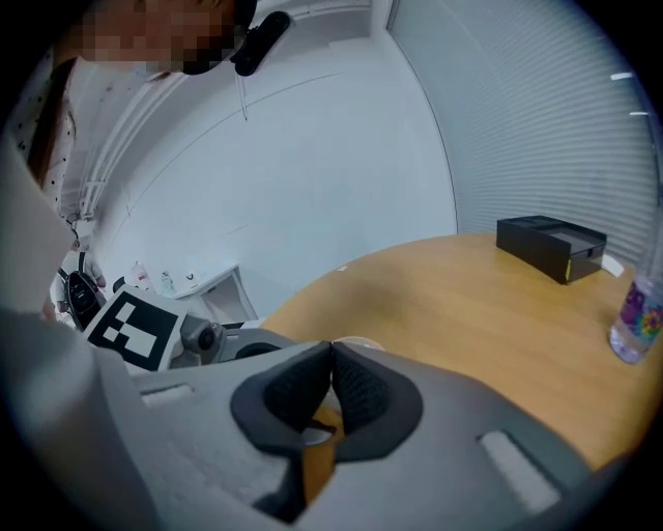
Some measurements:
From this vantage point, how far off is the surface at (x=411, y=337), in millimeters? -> 203
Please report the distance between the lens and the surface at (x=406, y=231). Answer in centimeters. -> 122.6
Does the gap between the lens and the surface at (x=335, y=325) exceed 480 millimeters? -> no
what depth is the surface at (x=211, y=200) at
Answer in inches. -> 50.2
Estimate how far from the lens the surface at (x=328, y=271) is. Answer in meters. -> 1.406
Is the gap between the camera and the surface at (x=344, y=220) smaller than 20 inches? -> no
